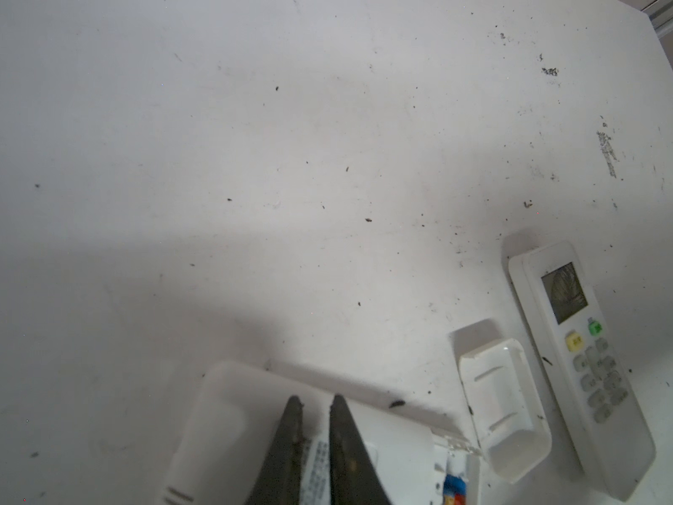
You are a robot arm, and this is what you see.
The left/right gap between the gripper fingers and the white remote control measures 6 inches to the right.
